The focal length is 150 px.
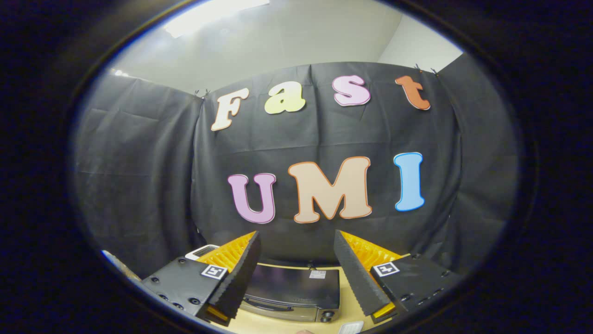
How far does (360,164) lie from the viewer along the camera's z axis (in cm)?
63.3

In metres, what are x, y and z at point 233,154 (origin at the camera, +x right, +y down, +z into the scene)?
(-0.371, -0.119, 0.778)

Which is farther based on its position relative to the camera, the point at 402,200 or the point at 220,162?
the point at 220,162

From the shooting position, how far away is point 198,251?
528 mm

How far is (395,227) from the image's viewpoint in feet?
1.91

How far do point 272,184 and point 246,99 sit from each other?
0.60 m

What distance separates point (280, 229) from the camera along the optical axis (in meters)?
0.71

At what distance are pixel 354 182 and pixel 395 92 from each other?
624 mm

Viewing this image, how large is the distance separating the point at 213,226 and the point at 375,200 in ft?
3.12

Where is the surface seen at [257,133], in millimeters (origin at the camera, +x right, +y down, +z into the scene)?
(-222, -237, 746)

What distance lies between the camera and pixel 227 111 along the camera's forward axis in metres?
0.81

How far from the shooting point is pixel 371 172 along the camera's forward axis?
62.4 cm

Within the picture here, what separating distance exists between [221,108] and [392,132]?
1.02m

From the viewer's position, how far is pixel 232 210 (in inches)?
30.64

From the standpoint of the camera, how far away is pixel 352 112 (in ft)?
2.12
